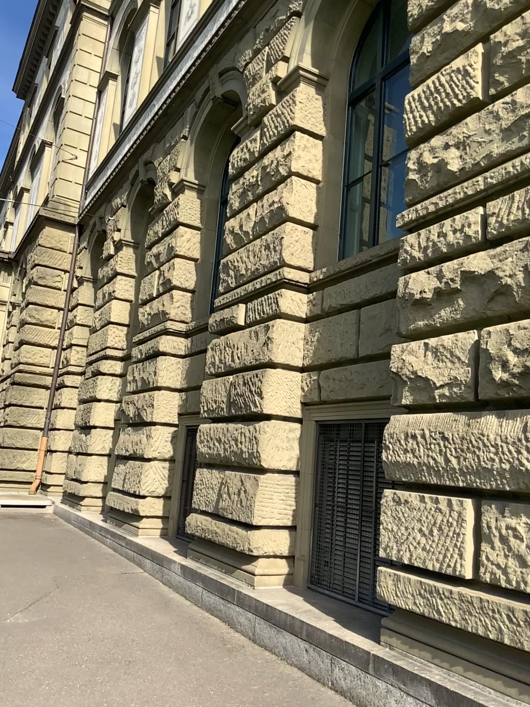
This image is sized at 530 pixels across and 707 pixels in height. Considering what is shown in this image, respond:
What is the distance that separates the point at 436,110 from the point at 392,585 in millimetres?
3342

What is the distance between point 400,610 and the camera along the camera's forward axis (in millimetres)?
3717

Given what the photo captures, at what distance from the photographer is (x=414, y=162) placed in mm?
4426

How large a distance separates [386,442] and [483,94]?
2428 mm

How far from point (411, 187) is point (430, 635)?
3.06 m

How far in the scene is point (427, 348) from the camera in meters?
3.90

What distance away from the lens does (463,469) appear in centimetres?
346

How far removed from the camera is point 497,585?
3.17 metres

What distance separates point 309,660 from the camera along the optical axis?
4184mm

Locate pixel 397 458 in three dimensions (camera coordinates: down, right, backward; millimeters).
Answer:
(754, 895, -3945)

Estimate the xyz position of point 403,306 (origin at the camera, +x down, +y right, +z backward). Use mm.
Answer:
(-283, 1000, -4234)

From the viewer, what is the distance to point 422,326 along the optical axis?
4043 millimetres

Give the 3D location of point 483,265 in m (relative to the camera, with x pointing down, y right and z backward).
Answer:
(-0.50, 1.36, -3.65)

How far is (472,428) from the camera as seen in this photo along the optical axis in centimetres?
347

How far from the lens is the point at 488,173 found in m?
3.76
